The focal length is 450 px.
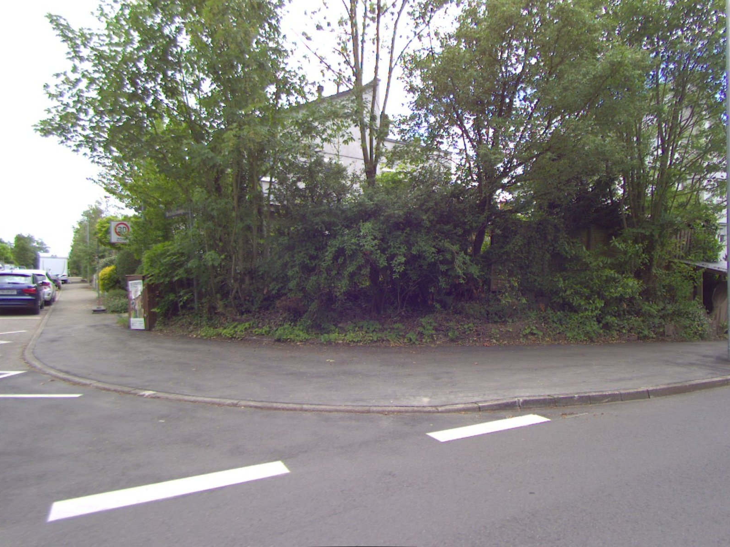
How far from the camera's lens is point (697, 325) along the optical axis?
12.2 metres

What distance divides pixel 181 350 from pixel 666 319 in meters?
11.8

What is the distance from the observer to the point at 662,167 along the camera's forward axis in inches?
426

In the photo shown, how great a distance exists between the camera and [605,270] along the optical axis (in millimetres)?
10773

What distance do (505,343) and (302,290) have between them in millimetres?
4413

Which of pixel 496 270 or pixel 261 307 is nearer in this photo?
pixel 261 307

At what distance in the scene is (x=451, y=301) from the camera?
34.7ft

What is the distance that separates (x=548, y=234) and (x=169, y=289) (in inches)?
389

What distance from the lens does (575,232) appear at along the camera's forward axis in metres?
12.4

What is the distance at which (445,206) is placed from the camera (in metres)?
10.9

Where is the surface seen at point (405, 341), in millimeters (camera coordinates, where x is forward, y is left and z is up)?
(9204, -835, -1334)

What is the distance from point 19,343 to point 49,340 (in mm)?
545

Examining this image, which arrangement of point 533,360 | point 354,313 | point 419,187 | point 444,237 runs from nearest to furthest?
point 533,360 < point 419,187 < point 444,237 < point 354,313

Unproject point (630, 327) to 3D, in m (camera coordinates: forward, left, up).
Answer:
(11.31, -6.69, -1.33)

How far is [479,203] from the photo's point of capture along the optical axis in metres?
10.9

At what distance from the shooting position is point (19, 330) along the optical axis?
11248 mm

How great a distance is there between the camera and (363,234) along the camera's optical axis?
8406 millimetres

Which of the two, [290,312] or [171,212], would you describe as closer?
[290,312]

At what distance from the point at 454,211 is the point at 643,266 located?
6.13 metres

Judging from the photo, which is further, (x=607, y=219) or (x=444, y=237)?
(x=607, y=219)

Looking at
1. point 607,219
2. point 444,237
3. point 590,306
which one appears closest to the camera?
point 444,237

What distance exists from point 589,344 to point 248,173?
8.69 metres

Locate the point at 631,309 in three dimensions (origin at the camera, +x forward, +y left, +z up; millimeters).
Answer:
(11932, -7079, -933)
